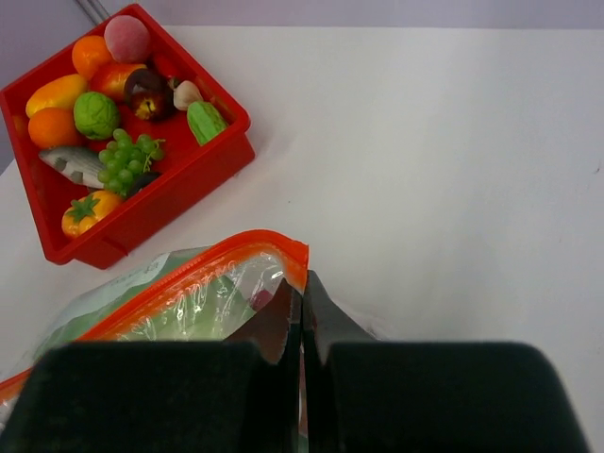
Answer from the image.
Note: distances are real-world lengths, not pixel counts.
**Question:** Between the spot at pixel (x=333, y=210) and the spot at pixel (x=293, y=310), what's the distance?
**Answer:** The spot at pixel (x=333, y=210) and the spot at pixel (x=293, y=310) sit about 352 millimetres from each other.

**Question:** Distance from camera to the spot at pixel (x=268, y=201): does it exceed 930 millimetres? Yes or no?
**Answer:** No

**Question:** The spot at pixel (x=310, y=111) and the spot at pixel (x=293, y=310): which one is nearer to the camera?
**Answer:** Between the spot at pixel (x=310, y=111) and the spot at pixel (x=293, y=310), the lens is nearest to the spot at pixel (x=293, y=310).

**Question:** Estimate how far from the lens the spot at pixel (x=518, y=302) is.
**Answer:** The camera sees the spot at pixel (x=518, y=302) at a depth of 350 millimetres.

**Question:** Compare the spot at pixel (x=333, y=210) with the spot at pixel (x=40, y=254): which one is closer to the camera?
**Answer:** Depth-wise, of the spot at pixel (x=333, y=210) and the spot at pixel (x=40, y=254), the nearer is the spot at pixel (x=333, y=210).

